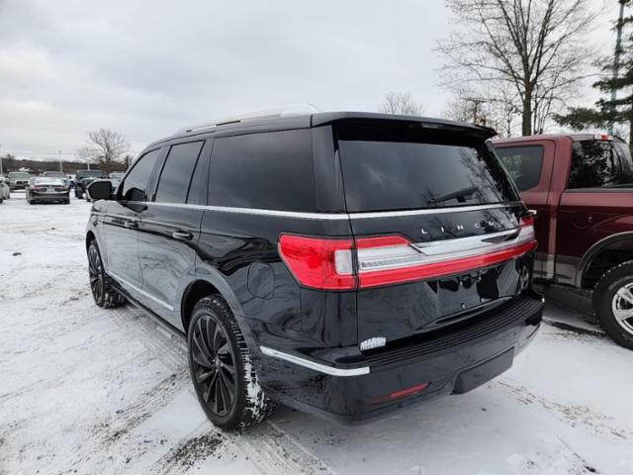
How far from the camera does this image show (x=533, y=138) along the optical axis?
4398 millimetres

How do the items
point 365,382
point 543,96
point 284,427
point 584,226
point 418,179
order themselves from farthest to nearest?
point 543,96
point 584,226
point 284,427
point 418,179
point 365,382

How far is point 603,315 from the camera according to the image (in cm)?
371

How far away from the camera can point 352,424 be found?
1.76 meters

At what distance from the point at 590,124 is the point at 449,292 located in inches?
780

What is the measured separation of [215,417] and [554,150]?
4.01 metres

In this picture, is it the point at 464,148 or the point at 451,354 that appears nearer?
the point at 451,354

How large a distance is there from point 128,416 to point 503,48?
66.9 feet

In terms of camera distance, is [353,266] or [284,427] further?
[284,427]

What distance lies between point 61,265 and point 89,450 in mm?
5848

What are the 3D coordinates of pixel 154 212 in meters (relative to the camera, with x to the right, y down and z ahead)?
(-1.29, -0.20, 3.22)

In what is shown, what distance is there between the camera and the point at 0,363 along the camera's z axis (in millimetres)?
3508

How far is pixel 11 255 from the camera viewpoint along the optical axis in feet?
26.3

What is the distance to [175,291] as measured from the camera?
2.89m

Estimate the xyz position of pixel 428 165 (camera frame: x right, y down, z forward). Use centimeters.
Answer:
(61, -39, 218)

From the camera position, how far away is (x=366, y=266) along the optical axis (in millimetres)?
1748

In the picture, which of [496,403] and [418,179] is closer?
[418,179]

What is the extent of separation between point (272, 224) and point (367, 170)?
534 millimetres

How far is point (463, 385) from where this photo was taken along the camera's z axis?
2018 millimetres

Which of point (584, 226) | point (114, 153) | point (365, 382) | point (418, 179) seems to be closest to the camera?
point (365, 382)

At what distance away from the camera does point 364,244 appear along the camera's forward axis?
5.74 ft

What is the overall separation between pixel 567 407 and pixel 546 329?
4.95ft

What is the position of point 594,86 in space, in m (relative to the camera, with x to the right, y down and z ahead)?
(12.32, -6.67, 17.89)
